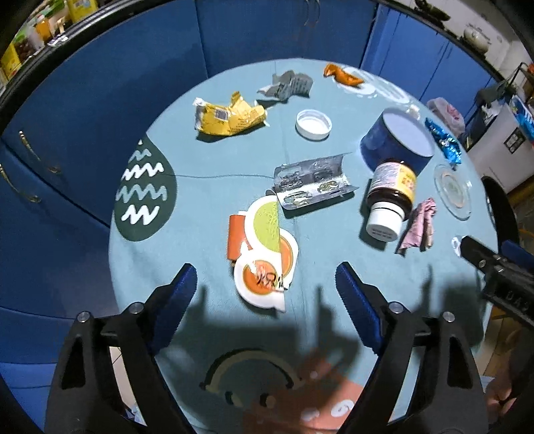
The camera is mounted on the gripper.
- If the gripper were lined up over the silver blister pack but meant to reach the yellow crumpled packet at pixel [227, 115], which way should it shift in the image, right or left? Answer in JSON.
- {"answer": "left"}
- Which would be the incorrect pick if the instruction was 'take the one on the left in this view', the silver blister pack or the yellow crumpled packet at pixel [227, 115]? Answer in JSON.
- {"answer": "the silver blister pack"}
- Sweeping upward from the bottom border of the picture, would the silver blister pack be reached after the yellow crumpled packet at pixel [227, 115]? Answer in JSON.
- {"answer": "no"}
